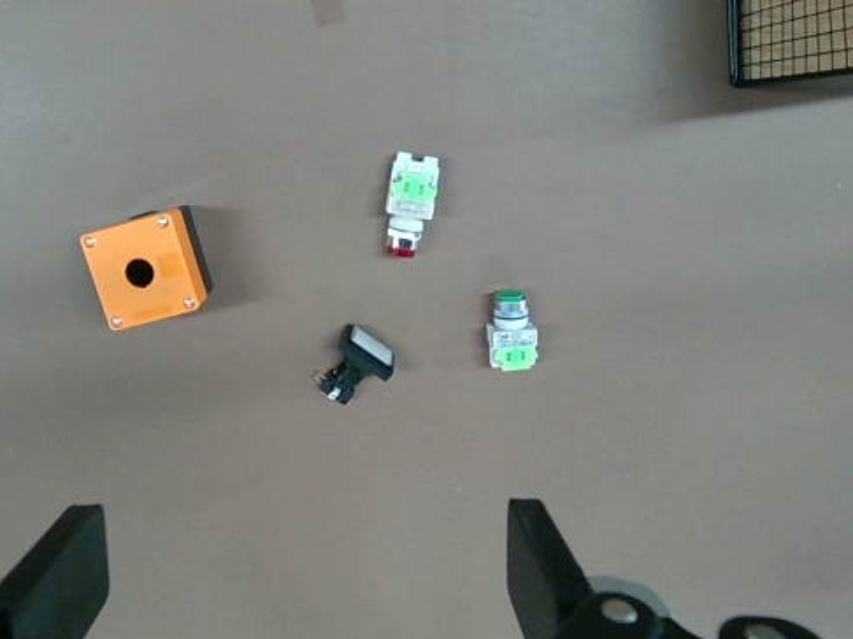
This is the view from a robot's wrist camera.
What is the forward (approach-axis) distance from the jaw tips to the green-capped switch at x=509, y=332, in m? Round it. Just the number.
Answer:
0.40
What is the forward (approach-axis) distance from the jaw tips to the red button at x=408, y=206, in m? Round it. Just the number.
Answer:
0.38
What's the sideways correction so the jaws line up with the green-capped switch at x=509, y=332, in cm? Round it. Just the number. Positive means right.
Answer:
+14
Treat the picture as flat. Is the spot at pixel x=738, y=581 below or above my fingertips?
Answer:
below
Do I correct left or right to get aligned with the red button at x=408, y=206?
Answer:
right
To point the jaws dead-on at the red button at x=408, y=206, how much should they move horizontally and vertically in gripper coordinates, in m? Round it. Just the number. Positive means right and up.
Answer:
+0.05, +0.07
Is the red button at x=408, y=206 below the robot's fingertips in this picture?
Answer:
no
